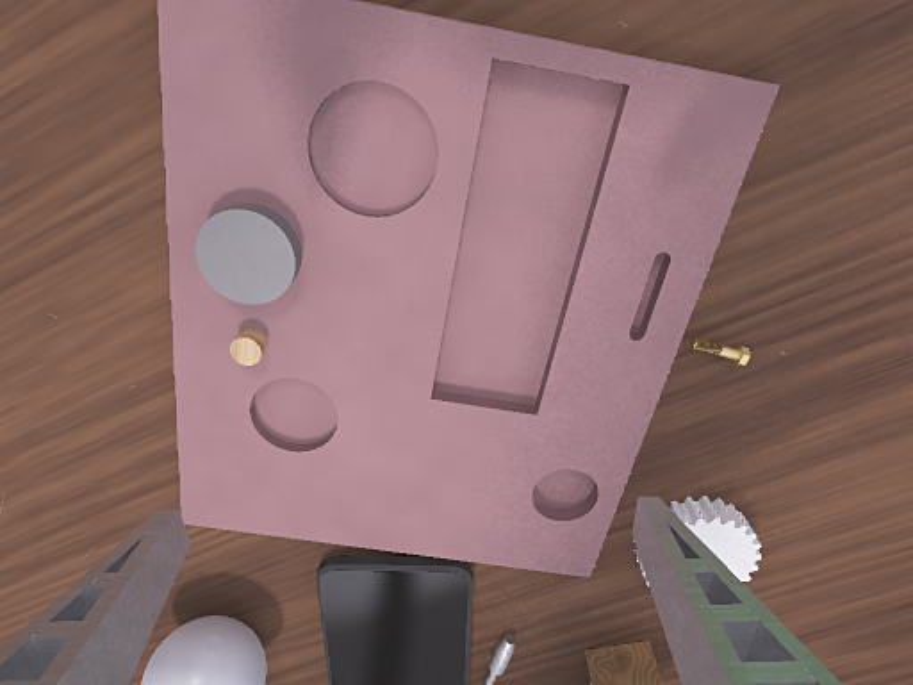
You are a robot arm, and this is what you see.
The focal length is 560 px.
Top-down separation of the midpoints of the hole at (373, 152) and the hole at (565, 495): 14.7 centimetres
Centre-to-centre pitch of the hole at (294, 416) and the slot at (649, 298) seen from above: 13.2 centimetres
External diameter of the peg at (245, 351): 1.0 centimetres
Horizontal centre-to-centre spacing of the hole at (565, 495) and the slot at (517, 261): 9.9 centimetres
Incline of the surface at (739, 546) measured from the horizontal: 0 degrees
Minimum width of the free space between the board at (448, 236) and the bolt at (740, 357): 0.7 centimetres
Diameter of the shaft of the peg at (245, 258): 3.0 centimetres
